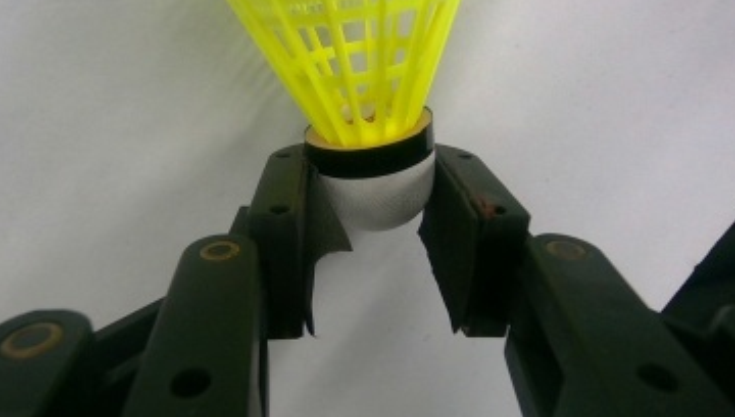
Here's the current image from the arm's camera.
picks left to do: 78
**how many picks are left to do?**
there are 78 picks left to do.

**Is the camera closer to the point at (x=707, y=303) than to the point at (x=186, y=346)? Reply YES or NO.**
NO

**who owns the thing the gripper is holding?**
can't tell from the photo.

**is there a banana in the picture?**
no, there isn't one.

**What's the depth of the shuttlecock located at (x=364, y=48) in this frame (m)?**
The range from the camera to the shuttlecock located at (x=364, y=48) is 0.079 metres.

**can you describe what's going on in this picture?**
a dark two-fingered gripper is closed around the rounded white base of a shuttlecock, which has a bright yellow plastic skirt and a black band. the background is a plain, pale surface.

